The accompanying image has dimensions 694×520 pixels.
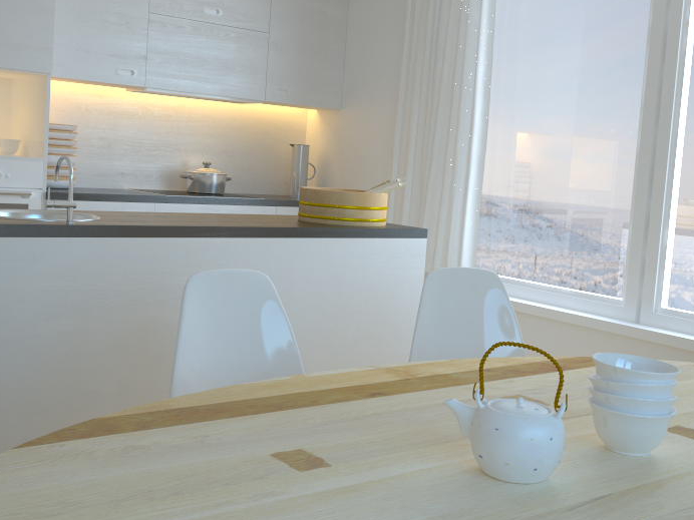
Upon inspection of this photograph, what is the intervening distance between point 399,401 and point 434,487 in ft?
1.56

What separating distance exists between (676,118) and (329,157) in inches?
99.4

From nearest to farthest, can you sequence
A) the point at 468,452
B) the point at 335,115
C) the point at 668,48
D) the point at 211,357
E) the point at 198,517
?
1. the point at 198,517
2. the point at 468,452
3. the point at 211,357
4. the point at 668,48
5. the point at 335,115

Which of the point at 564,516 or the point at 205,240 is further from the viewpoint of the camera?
the point at 205,240

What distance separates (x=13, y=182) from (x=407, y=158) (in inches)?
85.6

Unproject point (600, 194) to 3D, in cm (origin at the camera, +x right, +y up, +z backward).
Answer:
(125, 32, -438)

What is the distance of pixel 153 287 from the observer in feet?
9.79

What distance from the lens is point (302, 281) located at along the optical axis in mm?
3360

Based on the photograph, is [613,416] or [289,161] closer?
[613,416]

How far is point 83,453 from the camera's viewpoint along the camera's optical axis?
4.54ft

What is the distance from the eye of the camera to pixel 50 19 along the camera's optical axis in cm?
442

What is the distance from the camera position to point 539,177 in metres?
4.67

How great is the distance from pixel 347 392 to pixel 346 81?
4.20 m

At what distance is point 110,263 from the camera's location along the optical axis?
2879 millimetres

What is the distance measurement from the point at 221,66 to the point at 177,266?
253cm

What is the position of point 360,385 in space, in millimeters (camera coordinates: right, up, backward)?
(29, -270, -1925)

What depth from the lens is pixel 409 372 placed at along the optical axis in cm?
208

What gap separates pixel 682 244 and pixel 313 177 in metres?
2.77

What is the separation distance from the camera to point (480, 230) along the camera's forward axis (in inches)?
197

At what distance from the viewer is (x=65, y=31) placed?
15.3ft

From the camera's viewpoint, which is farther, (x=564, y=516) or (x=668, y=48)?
(x=668, y=48)

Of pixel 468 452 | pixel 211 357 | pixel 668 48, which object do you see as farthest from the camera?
pixel 668 48

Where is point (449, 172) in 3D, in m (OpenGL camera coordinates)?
(0.57, 0.49, -4.93)
